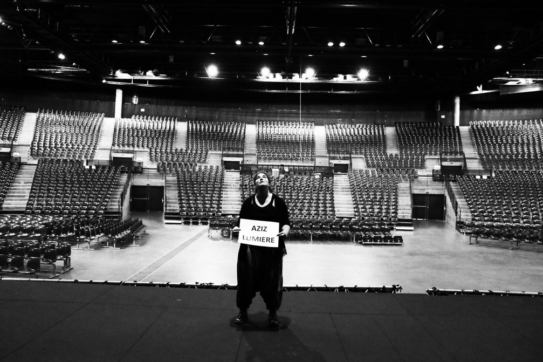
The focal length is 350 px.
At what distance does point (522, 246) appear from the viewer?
12590mm

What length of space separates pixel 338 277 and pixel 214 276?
2.74 metres

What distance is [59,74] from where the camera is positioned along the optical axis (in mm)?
22597

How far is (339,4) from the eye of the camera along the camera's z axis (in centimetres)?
1199

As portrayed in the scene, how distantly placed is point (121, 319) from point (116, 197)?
16352 millimetres

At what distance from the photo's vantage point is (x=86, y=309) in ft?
11.5

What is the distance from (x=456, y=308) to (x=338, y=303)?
1.26m

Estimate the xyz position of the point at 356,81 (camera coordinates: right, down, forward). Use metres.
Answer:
(5.38, -6.30, 22.00)

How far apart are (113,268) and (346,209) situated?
1279 cm

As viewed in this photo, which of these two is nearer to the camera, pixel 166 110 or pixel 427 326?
pixel 427 326

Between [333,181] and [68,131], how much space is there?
1766 cm

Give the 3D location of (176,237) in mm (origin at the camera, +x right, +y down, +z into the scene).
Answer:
(-3528, 2090, 12818)

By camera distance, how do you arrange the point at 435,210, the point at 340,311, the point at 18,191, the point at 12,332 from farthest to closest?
the point at 435,210, the point at 18,191, the point at 340,311, the point at 12,332

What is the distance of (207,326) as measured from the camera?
3228 mm

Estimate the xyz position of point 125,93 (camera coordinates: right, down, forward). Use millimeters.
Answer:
(-10953, -6551, 25915)

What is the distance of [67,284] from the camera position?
14.2 feet

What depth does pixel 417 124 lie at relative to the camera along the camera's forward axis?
25566 mm

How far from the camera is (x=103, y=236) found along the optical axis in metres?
10.8

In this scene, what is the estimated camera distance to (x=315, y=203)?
1714cm

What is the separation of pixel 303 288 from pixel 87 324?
2.92 metres

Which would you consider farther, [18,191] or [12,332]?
[18,191]

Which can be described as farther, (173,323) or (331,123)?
(331,123)

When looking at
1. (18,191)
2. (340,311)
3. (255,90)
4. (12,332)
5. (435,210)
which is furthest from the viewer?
(255,90)
